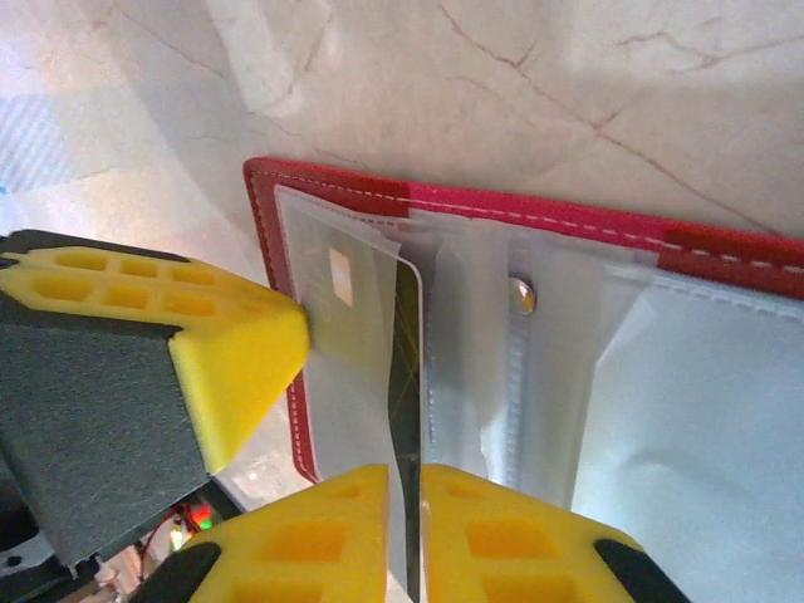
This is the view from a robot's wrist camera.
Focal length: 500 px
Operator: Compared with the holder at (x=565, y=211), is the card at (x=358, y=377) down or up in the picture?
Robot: down
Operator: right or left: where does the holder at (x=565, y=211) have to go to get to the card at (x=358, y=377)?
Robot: left
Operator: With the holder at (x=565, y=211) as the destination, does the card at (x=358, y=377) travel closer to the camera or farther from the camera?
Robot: closer
